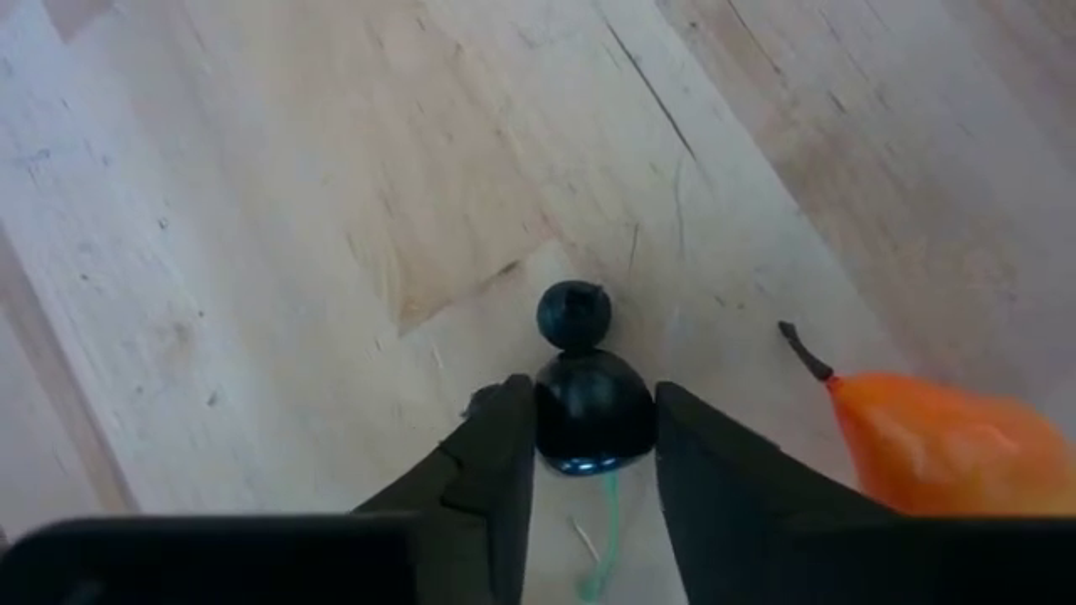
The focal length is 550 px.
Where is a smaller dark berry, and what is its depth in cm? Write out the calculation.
Location: (577, 316)
Endpoints: (537, 316), (611, 316)
Apparent size = 611 - 537 = 74 px
Actual size ~ 1.5 cm
Depth = focal length * actual size / apparent size = 550 * 1.5 / 74 = 11.1 cm
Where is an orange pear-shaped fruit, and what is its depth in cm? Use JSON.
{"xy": [942, 446], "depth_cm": 8.6}
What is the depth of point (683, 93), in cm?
11.6
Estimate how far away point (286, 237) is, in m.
0.134
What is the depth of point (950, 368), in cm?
10.5
